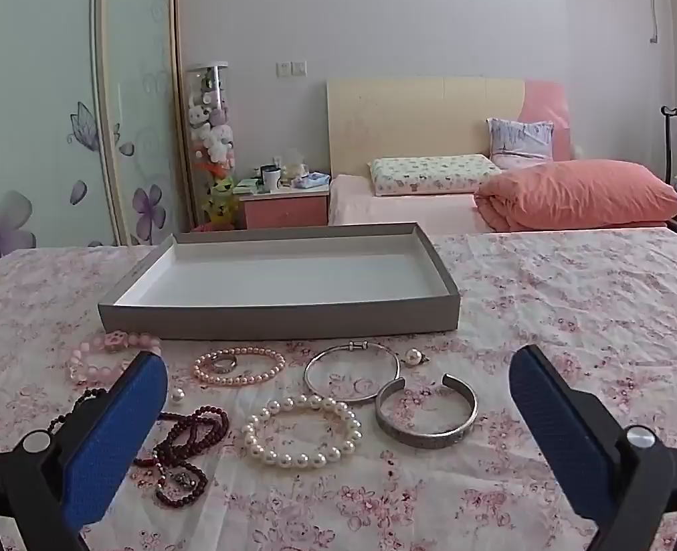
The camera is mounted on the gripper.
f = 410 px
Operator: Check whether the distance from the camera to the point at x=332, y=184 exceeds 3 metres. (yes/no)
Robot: no
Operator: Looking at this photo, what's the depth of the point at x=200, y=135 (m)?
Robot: approx. 2.064 metres
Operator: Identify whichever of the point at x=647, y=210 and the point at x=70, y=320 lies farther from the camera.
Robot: the point at x=647, y=210
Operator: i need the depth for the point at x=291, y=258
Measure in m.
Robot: approx. 0.501 metres
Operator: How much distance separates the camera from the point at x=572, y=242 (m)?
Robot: approx. 0.506 metres
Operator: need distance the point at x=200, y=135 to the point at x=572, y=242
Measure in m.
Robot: approx. 2.023 metres
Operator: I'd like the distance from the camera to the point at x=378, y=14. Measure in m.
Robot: approx. 1.978 metres
